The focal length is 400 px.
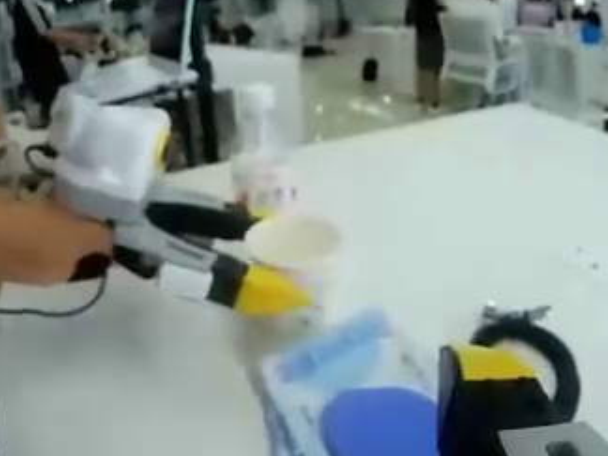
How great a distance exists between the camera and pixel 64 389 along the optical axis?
24.8 cm

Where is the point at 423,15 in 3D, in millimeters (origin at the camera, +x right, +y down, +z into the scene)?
(1193, -1861, 3188)

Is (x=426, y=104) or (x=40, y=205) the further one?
(x=426, y=104)

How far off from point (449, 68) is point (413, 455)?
3.075 meters

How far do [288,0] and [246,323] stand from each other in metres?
5.290

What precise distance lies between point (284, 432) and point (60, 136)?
0.756 feet

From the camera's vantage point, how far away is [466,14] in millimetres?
2380

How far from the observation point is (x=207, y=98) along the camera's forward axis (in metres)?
0.869

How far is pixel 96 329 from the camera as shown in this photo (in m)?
0.312

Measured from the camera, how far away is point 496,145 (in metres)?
0.695

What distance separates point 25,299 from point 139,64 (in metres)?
0.722

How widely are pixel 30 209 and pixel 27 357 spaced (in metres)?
0.153

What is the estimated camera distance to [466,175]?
1.906 feet

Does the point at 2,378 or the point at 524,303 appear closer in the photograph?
the point at 2,378

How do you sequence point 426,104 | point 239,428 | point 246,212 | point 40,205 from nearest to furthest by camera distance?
point 40,205
point 239,428
point 246,212
point 426,104

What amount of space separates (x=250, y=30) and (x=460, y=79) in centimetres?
314.7

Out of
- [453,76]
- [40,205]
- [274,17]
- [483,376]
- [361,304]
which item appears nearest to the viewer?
[483,376]

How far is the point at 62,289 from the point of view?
0.354 meters

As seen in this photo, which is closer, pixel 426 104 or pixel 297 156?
pixel 297 156

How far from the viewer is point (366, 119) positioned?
3.615 metres

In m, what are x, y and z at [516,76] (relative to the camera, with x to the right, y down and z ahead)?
(1.705, -1.064, 2.601)

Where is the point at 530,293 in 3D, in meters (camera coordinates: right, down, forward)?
(0.224, 0.069, 0.342)

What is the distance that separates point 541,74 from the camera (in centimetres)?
248.8
